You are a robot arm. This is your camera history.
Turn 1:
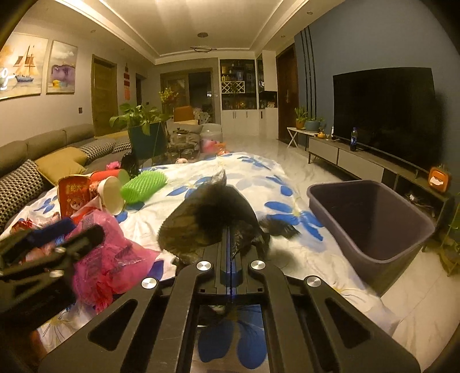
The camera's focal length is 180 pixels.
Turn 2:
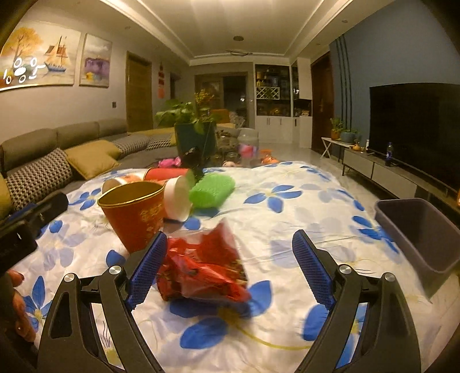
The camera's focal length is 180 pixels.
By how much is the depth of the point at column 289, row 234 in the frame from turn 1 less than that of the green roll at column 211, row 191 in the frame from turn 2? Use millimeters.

88 millimeters

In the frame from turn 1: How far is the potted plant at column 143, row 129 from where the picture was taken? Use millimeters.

601 millimeters

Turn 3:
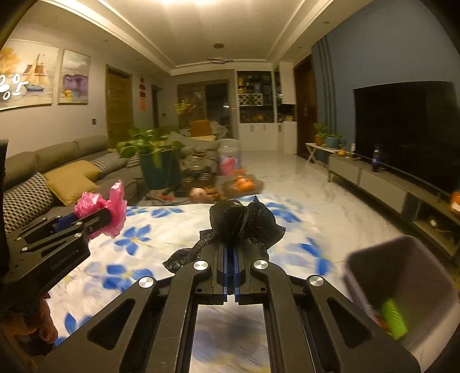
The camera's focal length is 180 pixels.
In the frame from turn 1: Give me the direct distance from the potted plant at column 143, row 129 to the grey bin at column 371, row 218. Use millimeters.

794 millimeters

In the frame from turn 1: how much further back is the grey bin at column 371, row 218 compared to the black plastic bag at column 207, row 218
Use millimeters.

216 millimeters

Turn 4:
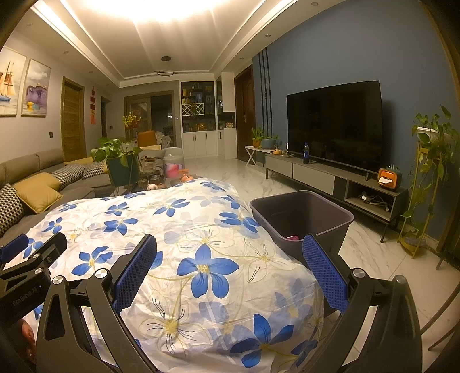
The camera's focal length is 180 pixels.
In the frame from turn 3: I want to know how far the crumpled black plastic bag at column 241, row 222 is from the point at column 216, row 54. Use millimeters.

4815 millimeters

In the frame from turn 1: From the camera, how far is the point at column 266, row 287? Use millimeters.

65 millimeters

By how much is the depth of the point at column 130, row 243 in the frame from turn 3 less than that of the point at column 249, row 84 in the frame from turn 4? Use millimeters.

3335 millimeters

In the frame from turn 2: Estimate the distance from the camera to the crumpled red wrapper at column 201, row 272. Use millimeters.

128 millimeters

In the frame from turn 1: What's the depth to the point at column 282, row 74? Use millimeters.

3491 millimeters

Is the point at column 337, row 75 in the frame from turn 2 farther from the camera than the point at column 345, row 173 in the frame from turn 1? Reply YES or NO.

YES

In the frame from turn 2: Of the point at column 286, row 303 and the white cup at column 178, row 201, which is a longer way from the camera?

the white cup at column 178, row 201

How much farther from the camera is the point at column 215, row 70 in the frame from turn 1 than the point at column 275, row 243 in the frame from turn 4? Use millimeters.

3905 millimeters

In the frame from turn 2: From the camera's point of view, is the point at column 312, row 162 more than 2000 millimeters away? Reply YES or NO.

YES

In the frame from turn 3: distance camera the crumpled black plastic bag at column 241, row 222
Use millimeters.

109 millimeters

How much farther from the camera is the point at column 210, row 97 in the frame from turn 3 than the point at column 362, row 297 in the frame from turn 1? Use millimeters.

4611 millimeters

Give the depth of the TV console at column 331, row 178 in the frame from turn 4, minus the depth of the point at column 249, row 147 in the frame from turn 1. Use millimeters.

-1930 millimeters

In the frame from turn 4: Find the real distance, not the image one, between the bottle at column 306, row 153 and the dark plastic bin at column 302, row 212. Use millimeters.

1449 millimeters

